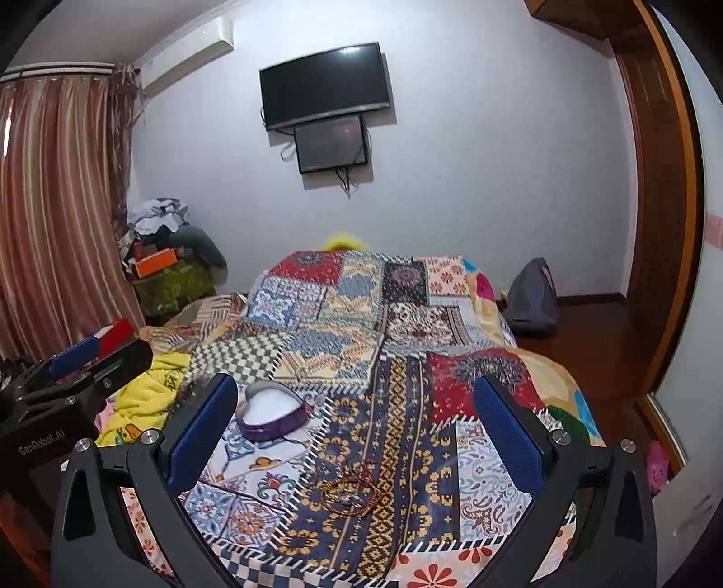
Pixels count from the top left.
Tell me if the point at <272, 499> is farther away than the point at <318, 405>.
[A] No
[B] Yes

A

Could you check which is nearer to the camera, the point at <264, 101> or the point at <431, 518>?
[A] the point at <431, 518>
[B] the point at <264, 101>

A

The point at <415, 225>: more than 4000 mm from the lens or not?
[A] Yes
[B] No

B

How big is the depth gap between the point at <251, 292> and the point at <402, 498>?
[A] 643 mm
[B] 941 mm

A

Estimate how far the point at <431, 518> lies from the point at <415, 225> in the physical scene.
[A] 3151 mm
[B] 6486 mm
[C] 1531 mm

C

